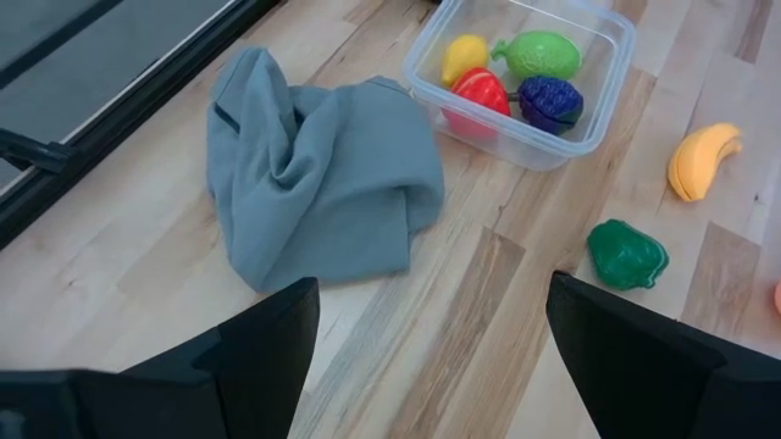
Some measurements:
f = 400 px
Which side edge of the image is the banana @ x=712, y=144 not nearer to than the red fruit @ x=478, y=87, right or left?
Left.

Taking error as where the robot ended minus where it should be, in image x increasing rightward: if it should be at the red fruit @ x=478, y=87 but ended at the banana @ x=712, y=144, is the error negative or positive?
Positive.

